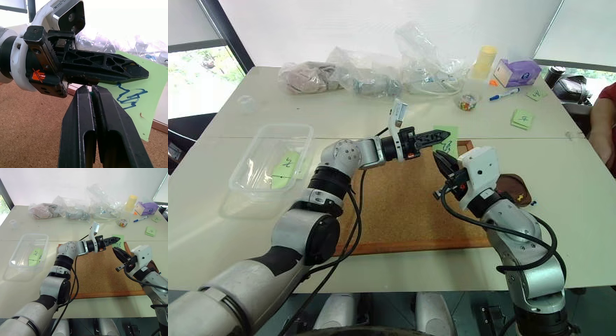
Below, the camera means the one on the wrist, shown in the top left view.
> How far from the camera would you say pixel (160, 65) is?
About 5.8 in.
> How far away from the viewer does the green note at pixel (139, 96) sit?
The green note at pixel (139, 96) sits about 5.2 in away.
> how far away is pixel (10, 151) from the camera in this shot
Somewhere near 7.1 in.
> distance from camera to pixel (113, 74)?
5.4 in.
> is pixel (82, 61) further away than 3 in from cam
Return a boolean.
True
